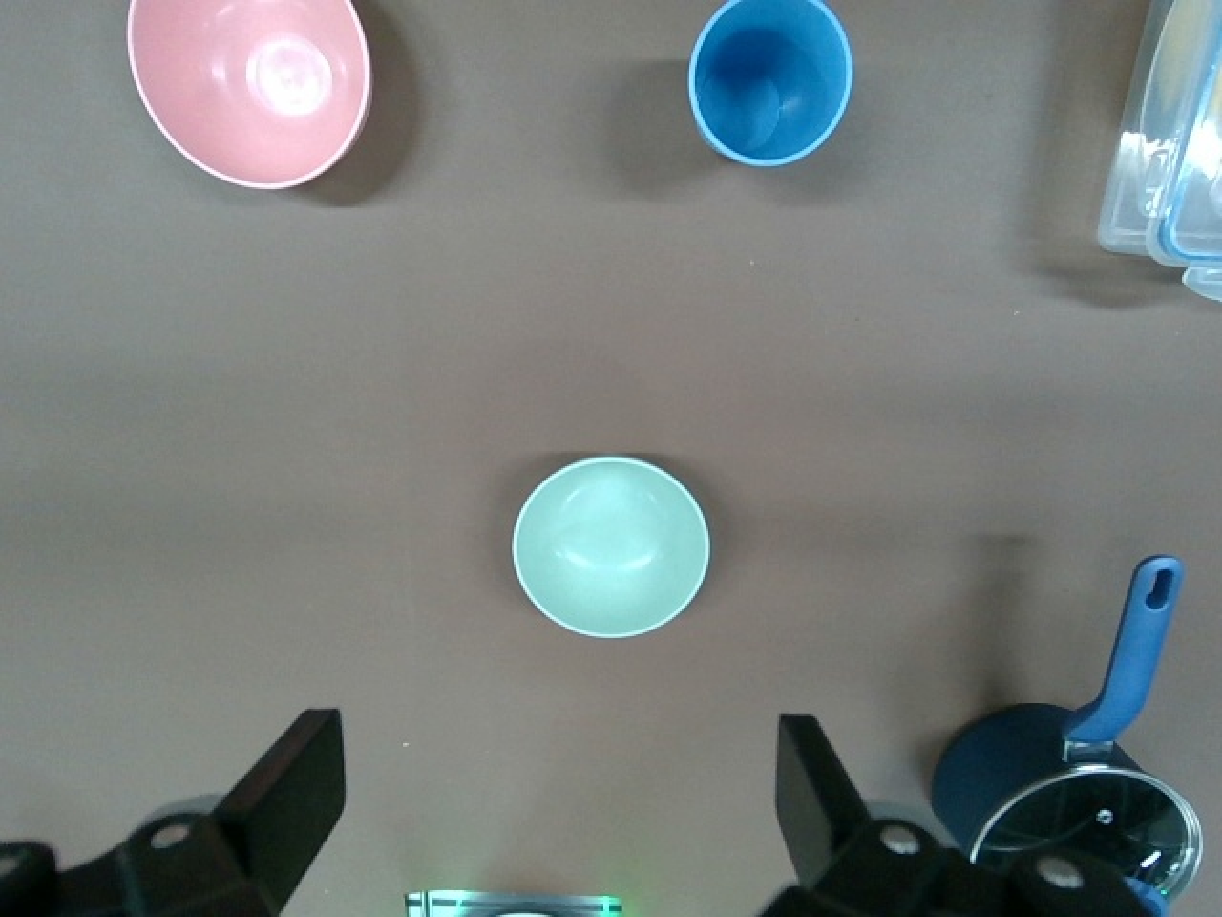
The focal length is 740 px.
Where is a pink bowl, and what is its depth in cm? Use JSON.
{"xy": [256, 86], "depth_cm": 46.5}
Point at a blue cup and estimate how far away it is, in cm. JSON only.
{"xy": [770, 75], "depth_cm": 46.2}
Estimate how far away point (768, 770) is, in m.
0.633
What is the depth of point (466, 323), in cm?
52.0
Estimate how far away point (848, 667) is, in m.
0.604
